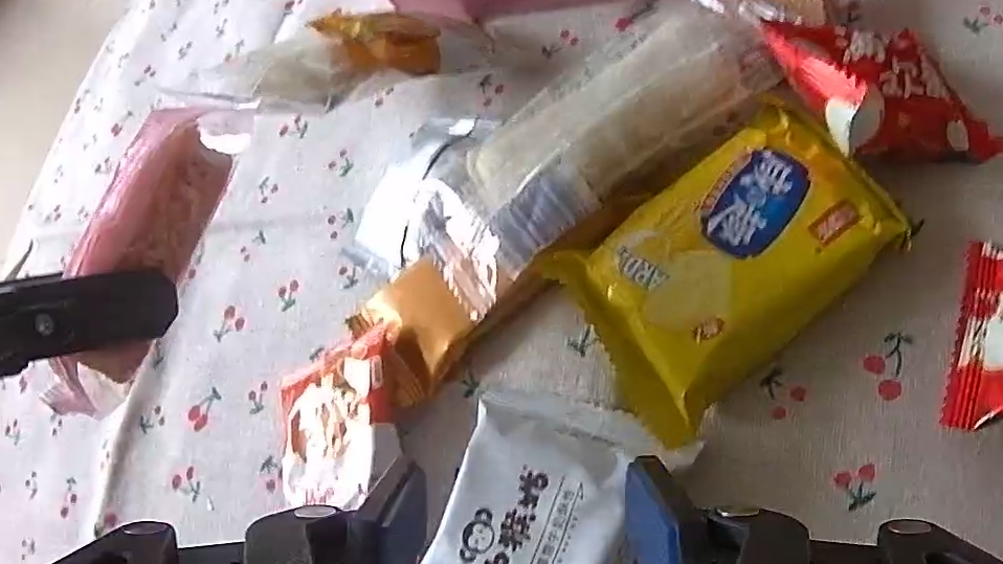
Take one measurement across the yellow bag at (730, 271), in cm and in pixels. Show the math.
True size ≈ 5.3 cm
Edge pixels: (658, 195), (792, 337)
Apparent size = √((792 − 658)² + (337 − 195)²) = 195 px
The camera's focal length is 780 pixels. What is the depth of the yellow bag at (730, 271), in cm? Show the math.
Depth = focal length × true size ÷ apparent size = 780 × 5.3 ÷ 195 = 21.2 cm
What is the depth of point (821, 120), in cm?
20.8
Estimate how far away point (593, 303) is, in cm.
20.9
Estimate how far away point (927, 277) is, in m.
0.191
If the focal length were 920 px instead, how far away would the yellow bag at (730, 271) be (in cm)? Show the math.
Depth = focal length × true size ÷ apparent size = 920 × 5.3 ÷ 195 = 25.0 cm
